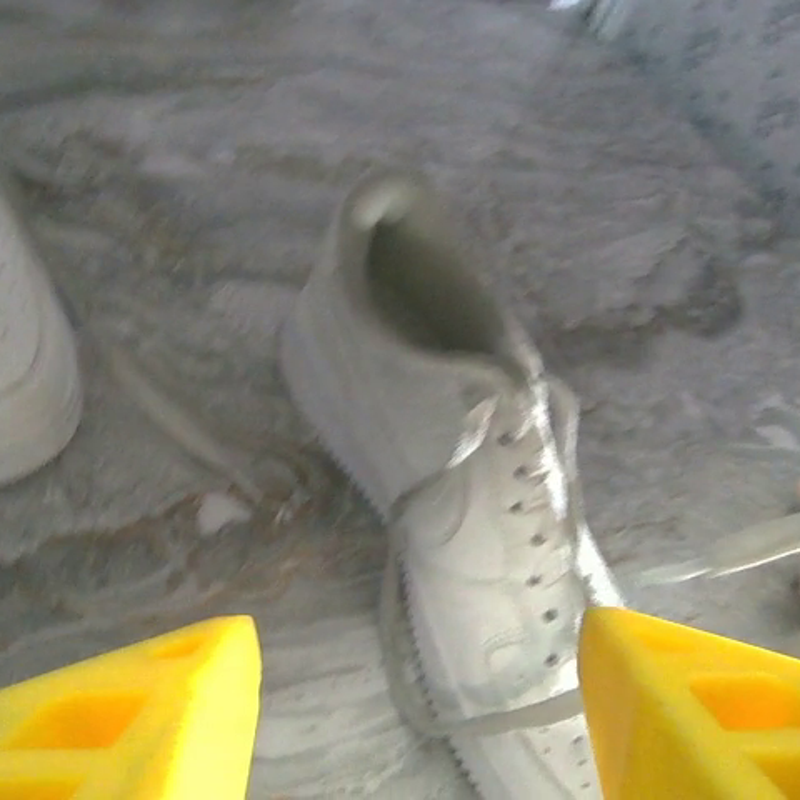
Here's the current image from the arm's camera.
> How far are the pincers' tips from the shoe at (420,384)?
152 millimeters
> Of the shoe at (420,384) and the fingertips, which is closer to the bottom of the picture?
the fingertips
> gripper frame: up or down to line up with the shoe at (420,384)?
down
